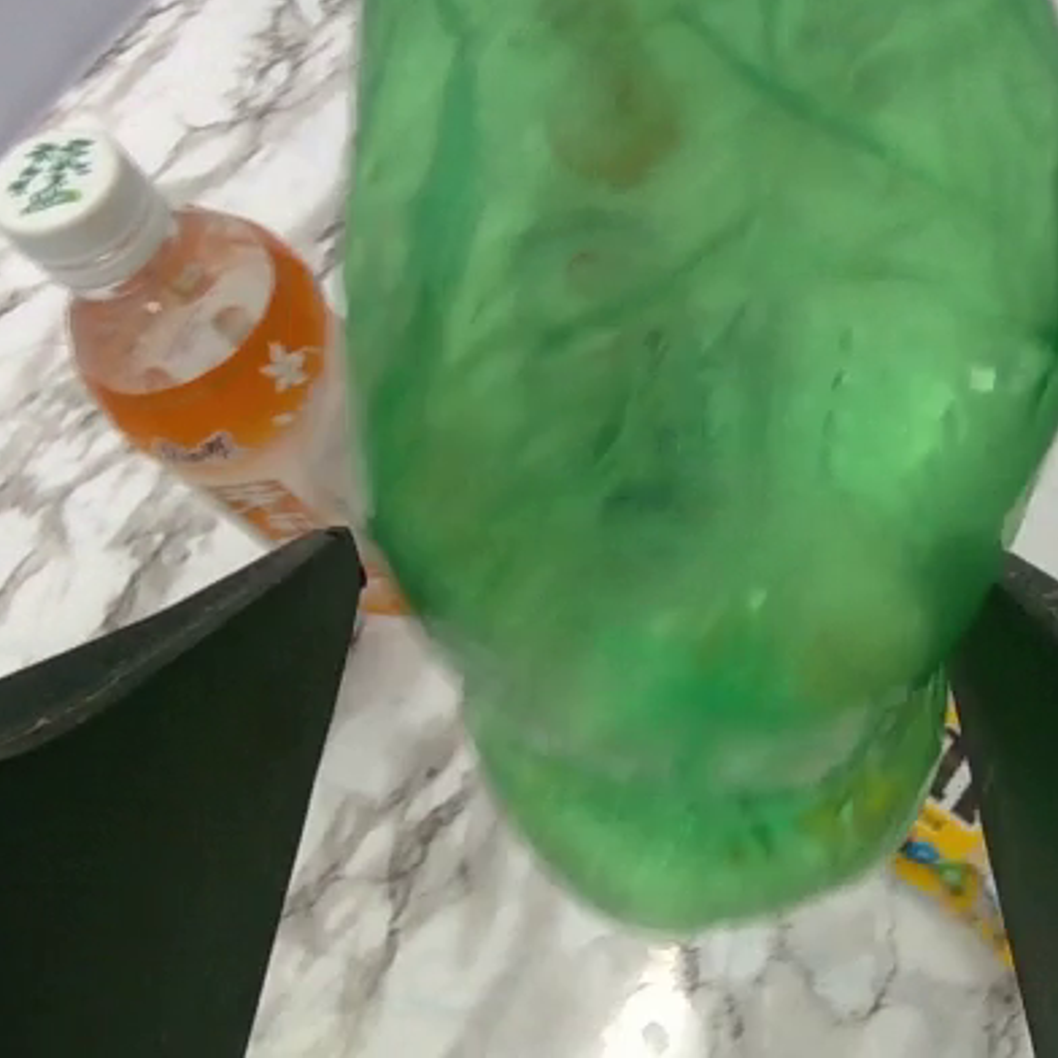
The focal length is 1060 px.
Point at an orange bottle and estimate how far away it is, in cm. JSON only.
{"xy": [203, 330], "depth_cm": 25.2}
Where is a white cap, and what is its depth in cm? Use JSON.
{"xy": [71, 201], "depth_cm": 21.8}
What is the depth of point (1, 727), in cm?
8.2
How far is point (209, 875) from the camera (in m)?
0.106
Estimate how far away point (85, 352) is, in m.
0.254
